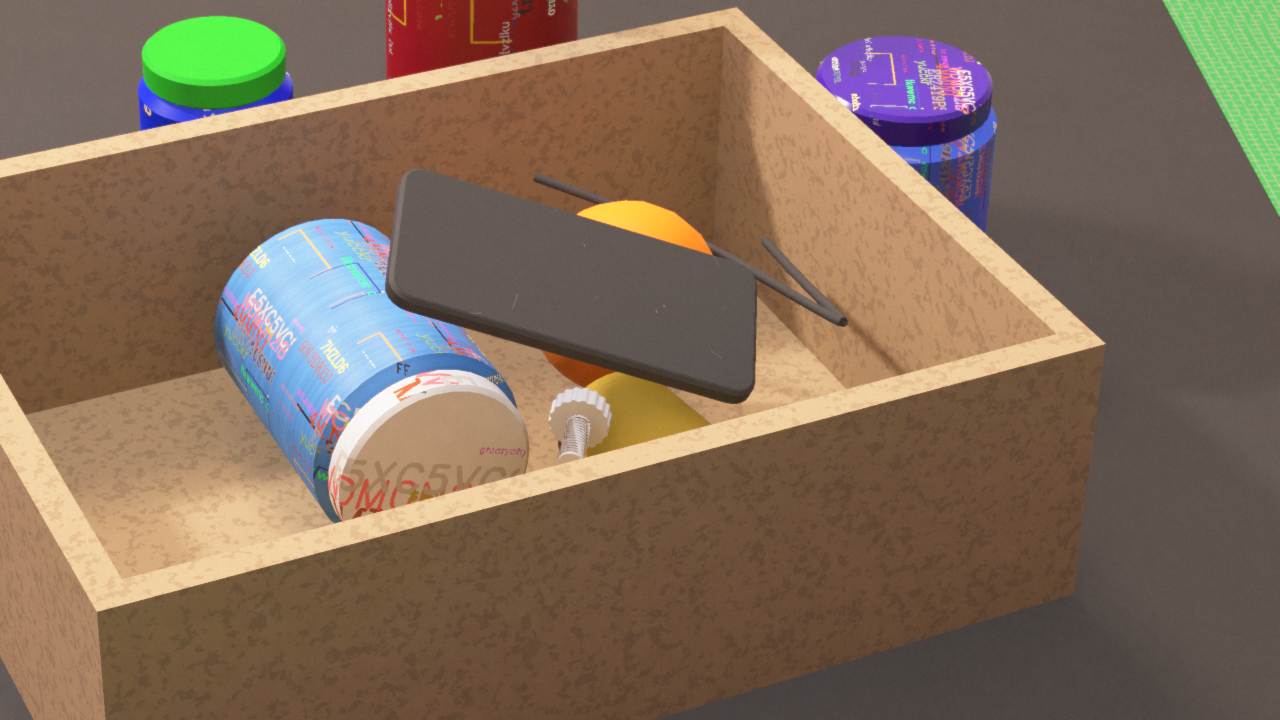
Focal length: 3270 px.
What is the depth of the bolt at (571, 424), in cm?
129.8
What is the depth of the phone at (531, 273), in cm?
131.1
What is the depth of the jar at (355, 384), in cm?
131.1
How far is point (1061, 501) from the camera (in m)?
1.279
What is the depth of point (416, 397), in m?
1.260
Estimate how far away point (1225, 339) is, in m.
1.471
